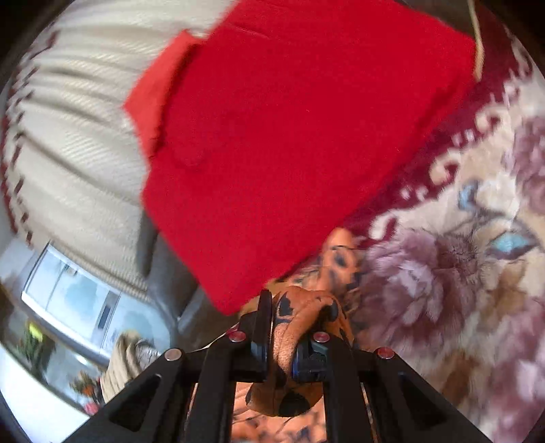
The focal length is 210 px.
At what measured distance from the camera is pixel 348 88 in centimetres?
25.0

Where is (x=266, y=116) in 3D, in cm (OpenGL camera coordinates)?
(-1.7, 22.4, -33.5)

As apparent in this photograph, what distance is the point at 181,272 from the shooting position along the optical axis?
2.207 ft

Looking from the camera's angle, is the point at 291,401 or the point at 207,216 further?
the point at 207,216

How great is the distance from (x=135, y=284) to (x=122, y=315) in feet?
0.744

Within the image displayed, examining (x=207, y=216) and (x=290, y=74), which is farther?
(x=207, y=216)

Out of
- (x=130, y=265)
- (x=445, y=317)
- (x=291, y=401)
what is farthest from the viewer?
(x=130, y=265)

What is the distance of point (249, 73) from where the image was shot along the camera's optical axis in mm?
308

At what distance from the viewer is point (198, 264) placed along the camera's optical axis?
1.798ft

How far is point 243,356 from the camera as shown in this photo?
7.5cm

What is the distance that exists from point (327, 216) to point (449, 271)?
23.6cm

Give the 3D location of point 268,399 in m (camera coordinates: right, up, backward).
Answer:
(-0.004, -0.079, -0.080)

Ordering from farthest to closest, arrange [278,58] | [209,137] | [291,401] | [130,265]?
[130,265] → [209,137] → [278,58] → [291,401]

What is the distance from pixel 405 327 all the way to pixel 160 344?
1334 mm

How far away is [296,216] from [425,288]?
264 mm

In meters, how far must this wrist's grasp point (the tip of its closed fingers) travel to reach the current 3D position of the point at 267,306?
0.024

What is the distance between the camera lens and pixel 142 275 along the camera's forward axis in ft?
2.715

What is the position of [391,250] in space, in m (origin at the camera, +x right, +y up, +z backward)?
(0.131, -0.014, -0.213)

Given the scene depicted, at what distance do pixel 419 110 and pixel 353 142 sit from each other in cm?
12.3

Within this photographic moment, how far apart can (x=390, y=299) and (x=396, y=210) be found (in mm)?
116

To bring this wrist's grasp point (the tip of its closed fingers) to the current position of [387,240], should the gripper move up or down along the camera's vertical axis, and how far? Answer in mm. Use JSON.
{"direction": "up", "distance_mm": 35}

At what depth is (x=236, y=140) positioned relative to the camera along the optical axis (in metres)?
0.384

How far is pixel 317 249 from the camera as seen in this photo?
38.3cm

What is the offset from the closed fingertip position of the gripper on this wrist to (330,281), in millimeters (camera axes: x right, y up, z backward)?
(55, -7, -76)

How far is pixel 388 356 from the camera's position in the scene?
0.209ft

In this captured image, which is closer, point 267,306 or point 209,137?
point 267,306

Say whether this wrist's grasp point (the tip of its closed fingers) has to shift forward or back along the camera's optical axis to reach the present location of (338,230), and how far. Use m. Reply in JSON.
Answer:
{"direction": "forward", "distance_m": 0.108}
